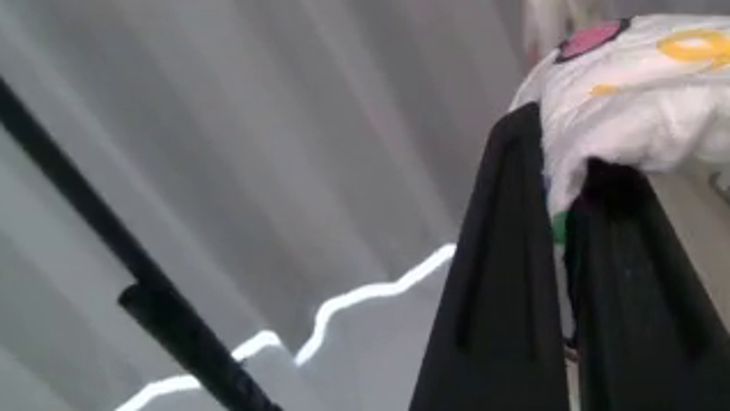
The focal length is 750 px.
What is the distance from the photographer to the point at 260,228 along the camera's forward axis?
57.95 inches

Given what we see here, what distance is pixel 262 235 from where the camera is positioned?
1482 millimetres

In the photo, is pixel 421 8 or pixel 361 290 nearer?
pixel 421 8

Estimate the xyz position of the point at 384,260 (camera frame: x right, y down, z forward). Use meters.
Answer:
(0.047, 0.115, 1.586)

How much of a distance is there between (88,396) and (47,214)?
44.4 cm

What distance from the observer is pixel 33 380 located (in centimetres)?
155.5

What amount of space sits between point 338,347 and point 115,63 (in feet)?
2.296

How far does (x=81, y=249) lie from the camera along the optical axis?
143.5cm

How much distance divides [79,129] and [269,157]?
310 millimetres

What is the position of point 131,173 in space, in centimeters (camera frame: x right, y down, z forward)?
(-38.4, -5.6, 133.3)

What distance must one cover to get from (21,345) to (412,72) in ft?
2.914

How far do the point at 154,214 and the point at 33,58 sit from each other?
334 millimetres

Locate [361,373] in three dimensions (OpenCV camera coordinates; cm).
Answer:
(0.1, 32.5, 149.5)

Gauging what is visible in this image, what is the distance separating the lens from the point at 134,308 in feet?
2.170

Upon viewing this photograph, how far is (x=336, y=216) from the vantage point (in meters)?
1.500

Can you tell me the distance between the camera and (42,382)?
157.1 cm

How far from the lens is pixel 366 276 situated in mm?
1602

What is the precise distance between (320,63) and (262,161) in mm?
218

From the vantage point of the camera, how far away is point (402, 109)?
137.8cm
